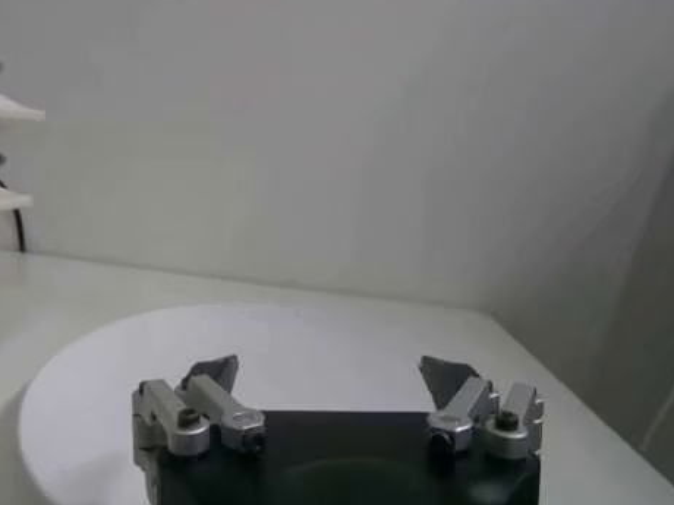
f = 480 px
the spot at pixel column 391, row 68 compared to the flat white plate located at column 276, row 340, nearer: the flat white plate located at column 276, row 340
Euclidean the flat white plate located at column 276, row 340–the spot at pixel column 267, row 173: 9.9 inches
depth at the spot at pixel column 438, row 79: 24.0 inches
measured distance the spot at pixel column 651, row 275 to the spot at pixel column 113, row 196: 29.6 inches
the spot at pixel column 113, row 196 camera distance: 23.9 inches
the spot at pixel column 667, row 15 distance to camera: 24.2 inches
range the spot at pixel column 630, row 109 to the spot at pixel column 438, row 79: 10.1 inches
